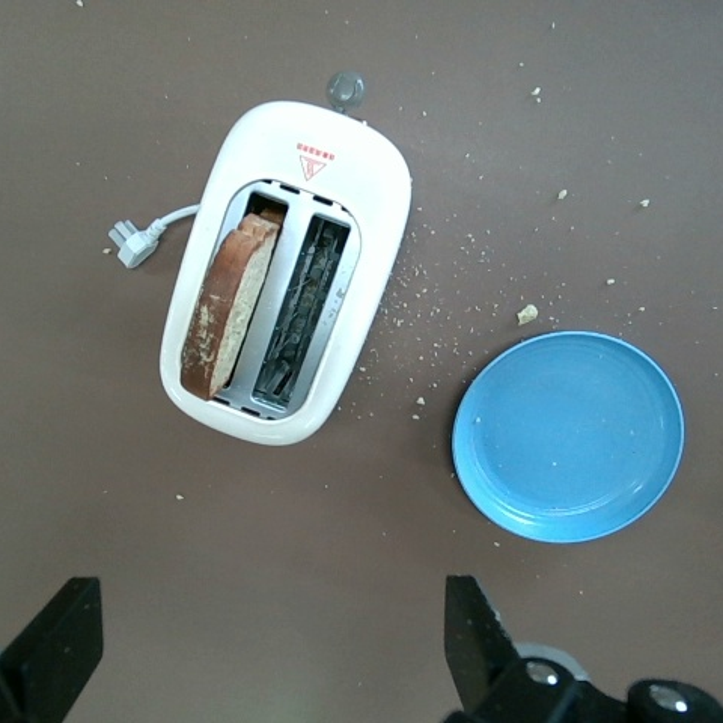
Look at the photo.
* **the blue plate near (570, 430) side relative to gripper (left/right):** right
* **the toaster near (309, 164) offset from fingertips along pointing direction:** 0.204 metres
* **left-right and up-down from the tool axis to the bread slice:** 0.032 metres to the left; 0.092 metres up
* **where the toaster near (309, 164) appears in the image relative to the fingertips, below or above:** above
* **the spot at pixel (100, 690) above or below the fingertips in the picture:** below
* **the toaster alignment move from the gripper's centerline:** 0.008 metres to the right; 0.168 metres up
